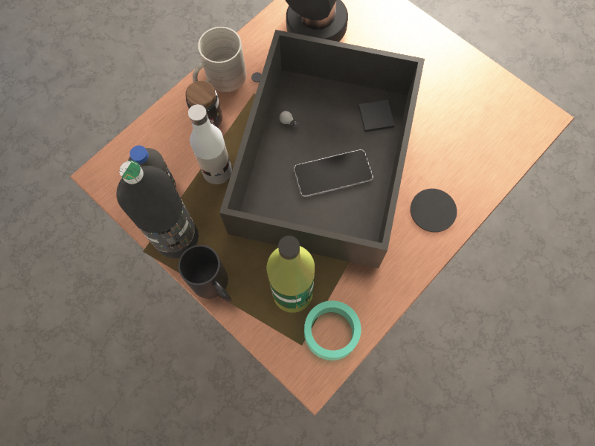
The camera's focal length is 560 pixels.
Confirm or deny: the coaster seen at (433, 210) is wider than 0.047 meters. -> yes
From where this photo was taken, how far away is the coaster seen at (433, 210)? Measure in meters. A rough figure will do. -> 1.11
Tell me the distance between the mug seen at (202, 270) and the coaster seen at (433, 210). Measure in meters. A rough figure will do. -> 0.47
